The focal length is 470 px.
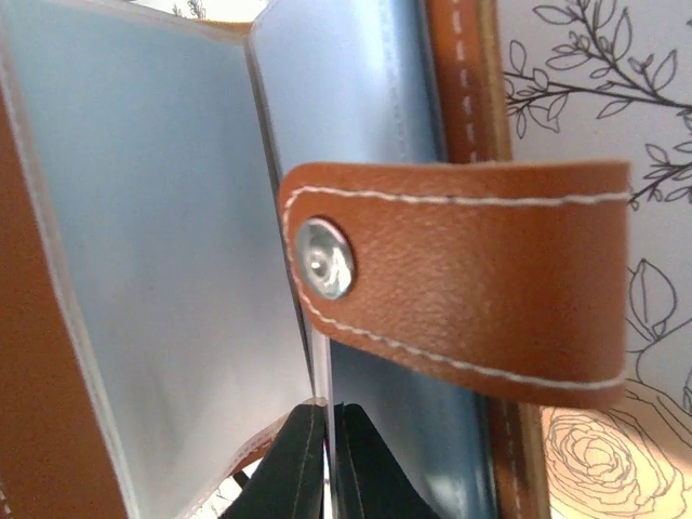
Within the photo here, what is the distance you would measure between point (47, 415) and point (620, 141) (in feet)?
0.318

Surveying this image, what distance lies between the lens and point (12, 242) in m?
0.062

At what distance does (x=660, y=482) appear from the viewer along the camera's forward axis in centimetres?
8.4

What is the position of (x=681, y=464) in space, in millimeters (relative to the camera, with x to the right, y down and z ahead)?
(57, 35, 81)

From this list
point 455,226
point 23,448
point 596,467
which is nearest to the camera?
point 455,226

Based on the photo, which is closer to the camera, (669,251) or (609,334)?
(609,334)

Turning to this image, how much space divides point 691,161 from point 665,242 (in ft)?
0.041

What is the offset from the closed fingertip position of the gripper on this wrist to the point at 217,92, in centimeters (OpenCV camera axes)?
(-2.4, -6.9, 0.0)

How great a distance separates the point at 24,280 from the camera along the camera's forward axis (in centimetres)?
6.4

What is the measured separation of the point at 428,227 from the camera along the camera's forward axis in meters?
0.044

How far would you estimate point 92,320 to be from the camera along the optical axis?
70 millimetres

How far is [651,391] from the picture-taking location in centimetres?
8.1

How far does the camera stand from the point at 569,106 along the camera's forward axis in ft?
0.251

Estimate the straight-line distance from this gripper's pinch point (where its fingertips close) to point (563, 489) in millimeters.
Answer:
49

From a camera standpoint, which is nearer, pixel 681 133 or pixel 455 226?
pixel 455 226

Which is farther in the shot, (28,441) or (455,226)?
(28,441)

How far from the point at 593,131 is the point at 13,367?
9.5cm

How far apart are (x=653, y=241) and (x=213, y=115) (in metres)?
0.083

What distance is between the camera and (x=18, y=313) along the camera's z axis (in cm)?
6.4

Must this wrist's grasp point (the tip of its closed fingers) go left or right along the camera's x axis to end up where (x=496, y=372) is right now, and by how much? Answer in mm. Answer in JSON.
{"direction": "right", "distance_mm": 17}

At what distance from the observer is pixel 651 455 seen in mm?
84

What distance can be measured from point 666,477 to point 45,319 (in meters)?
0.106

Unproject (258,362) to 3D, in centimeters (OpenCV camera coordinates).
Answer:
(-2.0, 2.3, 10.4)

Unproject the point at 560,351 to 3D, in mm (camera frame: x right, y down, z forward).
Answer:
(19, 8, 42)

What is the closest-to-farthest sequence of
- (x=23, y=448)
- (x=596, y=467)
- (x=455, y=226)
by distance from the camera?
(x=455, y=226)
(x=23, y=448)
(x=596, y=467)

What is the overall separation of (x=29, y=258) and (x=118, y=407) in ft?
0.089
